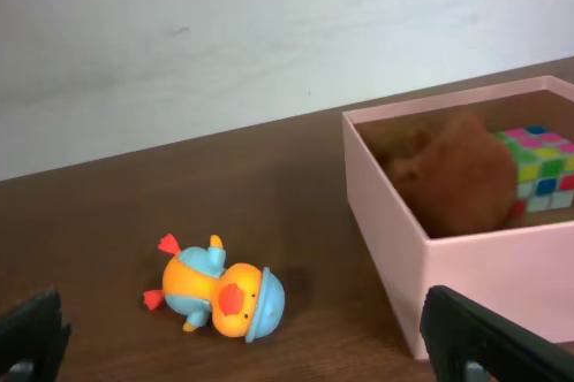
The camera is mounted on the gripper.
Putting the brown plush toy at column 455, row 180 into the spot the duck toy at column 235, row 295 currently occupies means moving it which way in the image, left or right?
Left
Which way must the camera pan, left or right, for the colourful puzzle cube at column 550, row 158 to arrive at the middle of the frame?
Right
Poking the brown plush toy at column 455, row 180 so it drifts away from the duck toy at column 235, row 295: right or left side, as the camera sees it?
Left
If someone crossed the colourful puzzle cube at column 550, row 158 over to the gripper's opposite side, would it move left or right as seen by the camera?
Left
